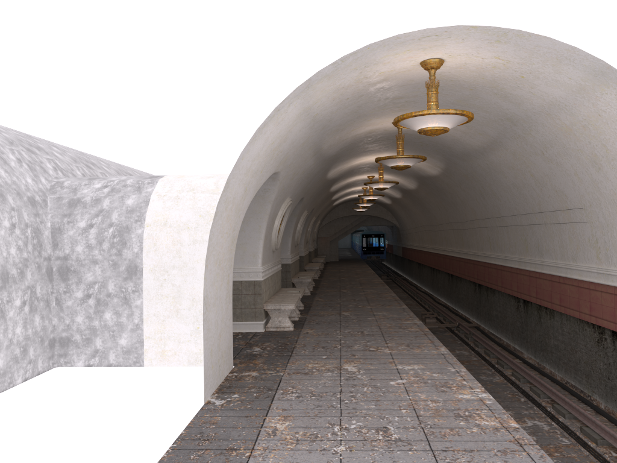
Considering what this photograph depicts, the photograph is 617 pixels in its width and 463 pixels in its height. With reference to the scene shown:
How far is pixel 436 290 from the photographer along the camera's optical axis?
2340 centimetres

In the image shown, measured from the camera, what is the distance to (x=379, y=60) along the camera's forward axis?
6.43 metres

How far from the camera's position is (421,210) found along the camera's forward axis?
23311 mm

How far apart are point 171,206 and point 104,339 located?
2.11 metres

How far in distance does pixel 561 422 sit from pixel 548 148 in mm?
4223

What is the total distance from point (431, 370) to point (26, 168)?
6.51 meters

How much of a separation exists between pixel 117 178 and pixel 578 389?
8.63 metres

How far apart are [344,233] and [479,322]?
21.2 meters

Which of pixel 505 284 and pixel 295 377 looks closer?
pixel 295 377

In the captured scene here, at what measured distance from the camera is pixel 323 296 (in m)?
15.8

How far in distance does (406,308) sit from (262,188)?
5315mm

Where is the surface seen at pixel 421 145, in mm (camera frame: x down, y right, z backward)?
(-2063, 2714, -12836)

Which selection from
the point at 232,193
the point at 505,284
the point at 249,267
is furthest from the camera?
the point at 505,284

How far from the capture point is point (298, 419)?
207 inches

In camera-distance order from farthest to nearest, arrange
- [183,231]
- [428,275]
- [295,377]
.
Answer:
[428,275]
[183,231]
[295,377]

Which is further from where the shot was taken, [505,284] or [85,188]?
[505,284]

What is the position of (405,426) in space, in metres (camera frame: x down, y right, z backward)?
(1.83, 0.91, -5.02)

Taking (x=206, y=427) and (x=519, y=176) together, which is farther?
(x=519, y=176)

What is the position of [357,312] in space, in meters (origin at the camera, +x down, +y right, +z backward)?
(1.88, 1.14, -12.42)

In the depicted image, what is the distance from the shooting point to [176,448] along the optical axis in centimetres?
460

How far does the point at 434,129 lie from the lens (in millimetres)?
6668

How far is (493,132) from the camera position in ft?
31.3

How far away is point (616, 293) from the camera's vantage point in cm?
795
